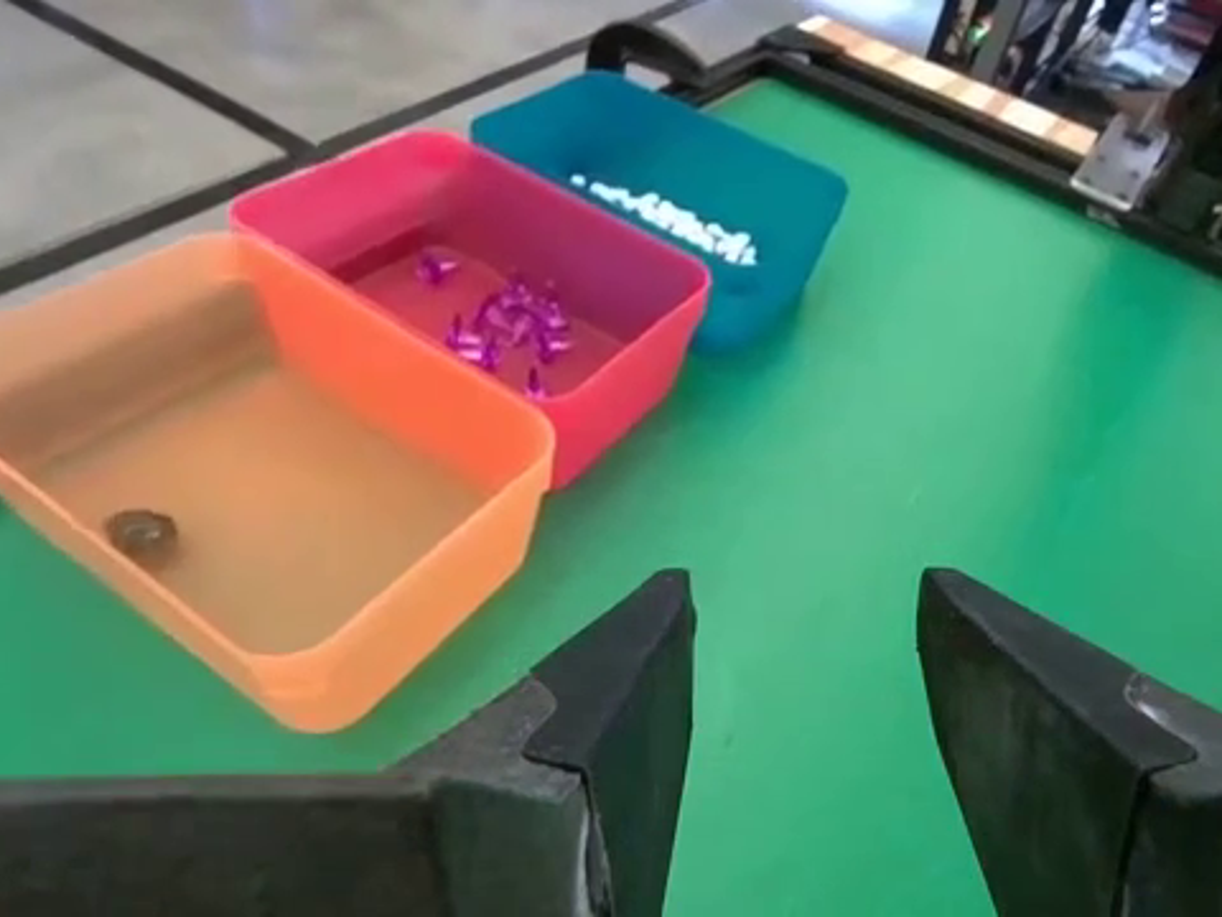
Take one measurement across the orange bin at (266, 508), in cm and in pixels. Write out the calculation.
Actual size ≈ 20.6 cm
Edges: (60, 291), (470, 614)
Size in pixels = sqrt((470 - 60)^2 + (614 - 291)^2) = 522 px
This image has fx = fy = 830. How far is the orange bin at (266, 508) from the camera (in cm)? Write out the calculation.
Distance = focal length * actual size / size in pixels = 830 * 20.6 / 522 = 32.8 cm
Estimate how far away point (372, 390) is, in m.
0.367
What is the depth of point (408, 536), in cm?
34.8
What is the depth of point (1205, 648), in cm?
39.0
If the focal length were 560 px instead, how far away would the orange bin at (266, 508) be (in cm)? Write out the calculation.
Distance = focal length * actual size / size in pixels = 560 * 20.6 / 522 = 22.1 cm
